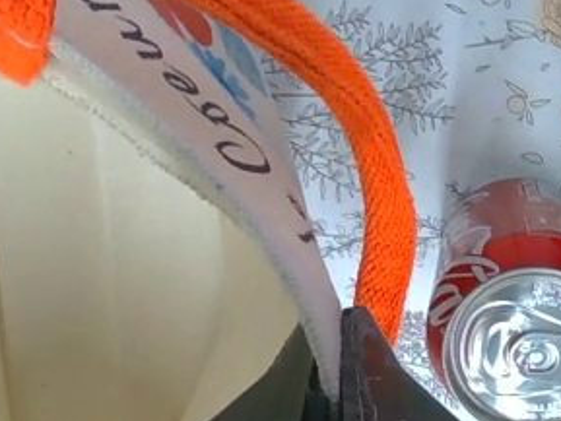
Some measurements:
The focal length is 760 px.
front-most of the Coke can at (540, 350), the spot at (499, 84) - the Coke can at (540, 350)
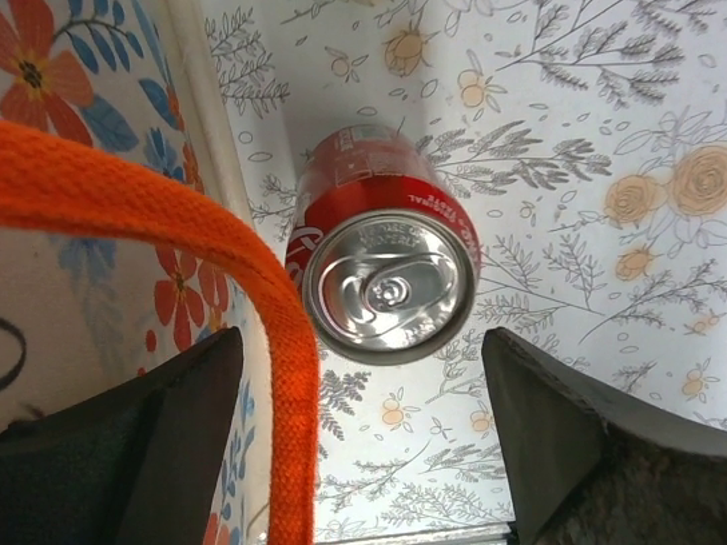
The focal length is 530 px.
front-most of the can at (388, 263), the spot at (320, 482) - the can at (388, 263)
